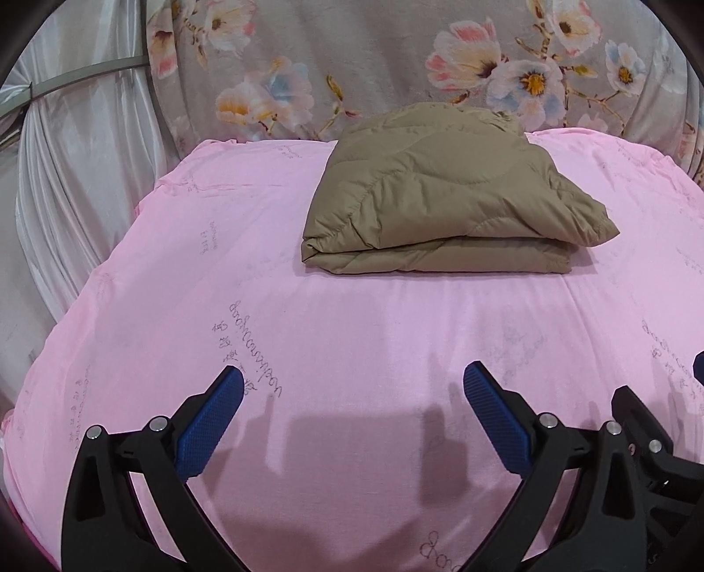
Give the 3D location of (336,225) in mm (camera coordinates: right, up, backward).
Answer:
(-12, 49, -215)

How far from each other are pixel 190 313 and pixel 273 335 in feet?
0.325

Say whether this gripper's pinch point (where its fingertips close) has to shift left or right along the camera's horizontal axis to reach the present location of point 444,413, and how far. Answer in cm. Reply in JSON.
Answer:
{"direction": "right", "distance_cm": 4.9}

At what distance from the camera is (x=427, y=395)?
135 mm

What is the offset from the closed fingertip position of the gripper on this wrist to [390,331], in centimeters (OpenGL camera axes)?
(2.6, 0.5, -4.4)

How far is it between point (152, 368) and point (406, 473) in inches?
8.01

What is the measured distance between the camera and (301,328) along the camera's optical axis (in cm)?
19.0

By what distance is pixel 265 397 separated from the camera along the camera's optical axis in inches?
5.91

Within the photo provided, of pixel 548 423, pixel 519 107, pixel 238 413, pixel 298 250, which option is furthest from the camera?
pixel 519 107

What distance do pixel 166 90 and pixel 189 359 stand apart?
693 millimetres

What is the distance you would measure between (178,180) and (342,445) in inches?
23.29

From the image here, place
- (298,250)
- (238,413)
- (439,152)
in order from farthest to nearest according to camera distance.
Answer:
(298,250), (439,152), (238,413)

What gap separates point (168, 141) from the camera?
0.511 metres

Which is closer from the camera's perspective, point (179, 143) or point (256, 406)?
point (256, 406)

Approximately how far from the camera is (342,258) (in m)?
0.221

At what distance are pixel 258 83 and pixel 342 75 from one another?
0.207 m

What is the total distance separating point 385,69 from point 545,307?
56.6 cm

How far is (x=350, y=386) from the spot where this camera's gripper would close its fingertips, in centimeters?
3.0

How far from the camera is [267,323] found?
7.83 inches

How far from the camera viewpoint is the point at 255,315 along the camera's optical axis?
0.678 feet

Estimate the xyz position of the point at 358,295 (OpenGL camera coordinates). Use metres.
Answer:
(0.006, -0.007, -0.206)

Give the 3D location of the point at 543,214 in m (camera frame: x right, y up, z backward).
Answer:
(0.139, 0.051, -0.154)

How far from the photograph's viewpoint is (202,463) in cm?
6.3

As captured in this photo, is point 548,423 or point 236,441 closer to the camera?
point 548,423

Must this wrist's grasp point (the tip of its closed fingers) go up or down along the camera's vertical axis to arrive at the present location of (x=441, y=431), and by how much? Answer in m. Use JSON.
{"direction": "down", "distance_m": 0.039}

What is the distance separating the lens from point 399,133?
0.243m

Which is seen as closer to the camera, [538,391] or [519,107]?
[538,391]
